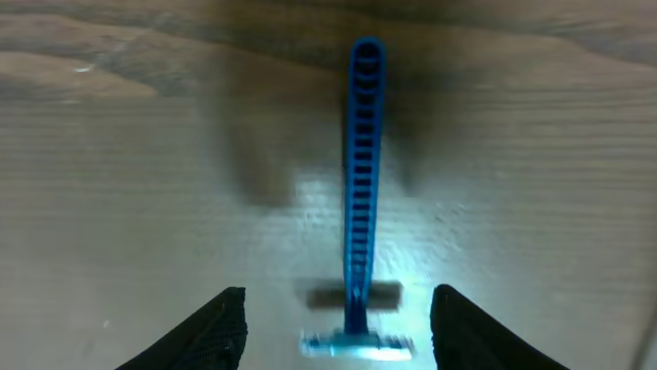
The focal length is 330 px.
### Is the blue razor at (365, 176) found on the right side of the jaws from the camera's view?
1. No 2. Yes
2. Yes

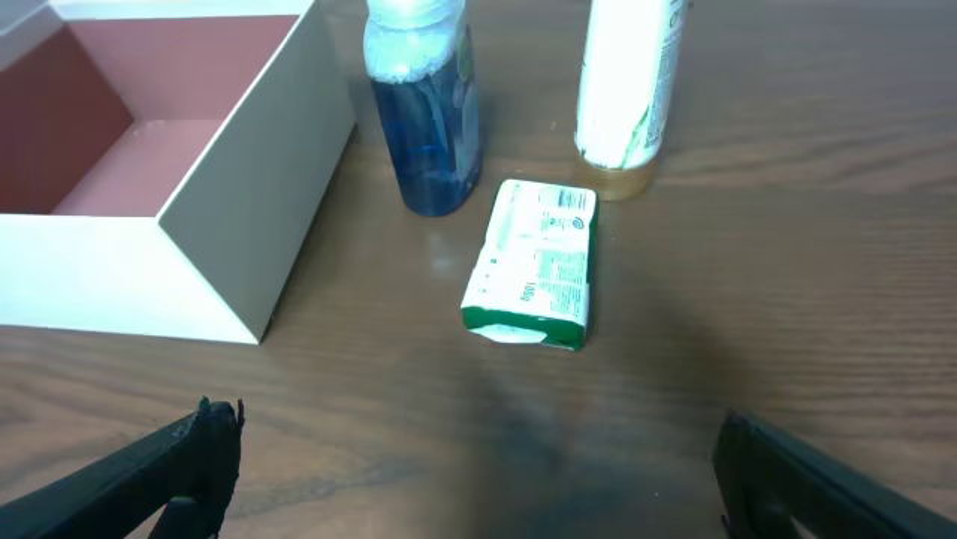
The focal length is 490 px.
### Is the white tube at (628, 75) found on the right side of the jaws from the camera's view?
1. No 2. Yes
2. Yes

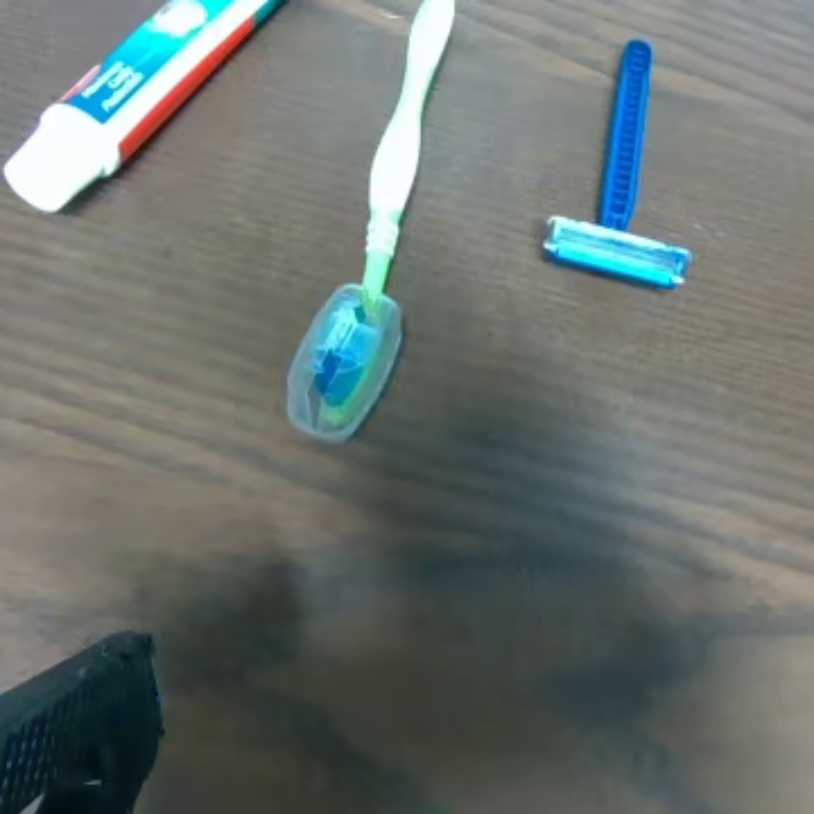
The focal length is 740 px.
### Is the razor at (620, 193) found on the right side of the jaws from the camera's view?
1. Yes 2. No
1. Yes

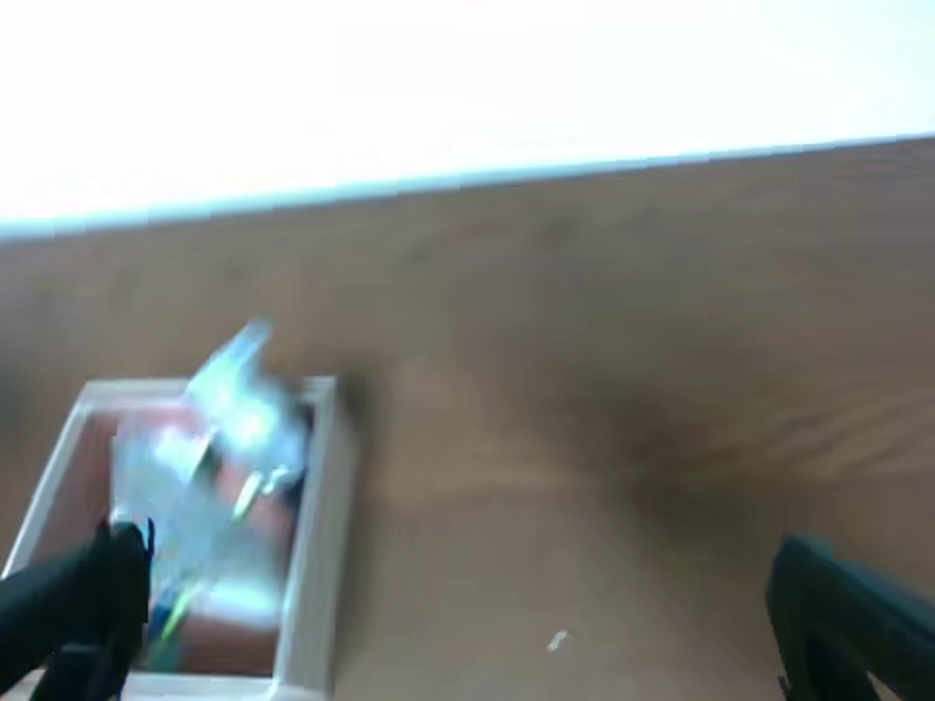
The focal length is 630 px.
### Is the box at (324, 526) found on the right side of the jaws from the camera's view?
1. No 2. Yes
1. No

